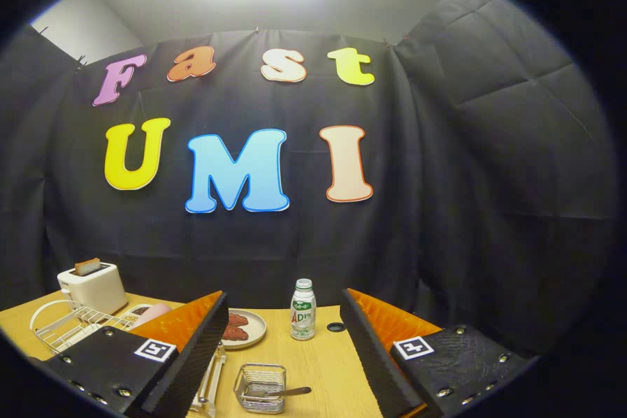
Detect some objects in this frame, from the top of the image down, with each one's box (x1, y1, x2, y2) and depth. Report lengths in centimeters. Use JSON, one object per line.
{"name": "yellow letter U", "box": [104, 117, 171, 190], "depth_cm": 69.6}
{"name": "blue letter M", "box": [185, 129, 289, 213], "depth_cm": 72.0}
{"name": "white plastic bottle", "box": [290, 279, 317, 340], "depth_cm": 46.2}
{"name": "white round plate", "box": [222, 308, 266, 349], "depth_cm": 52.5}

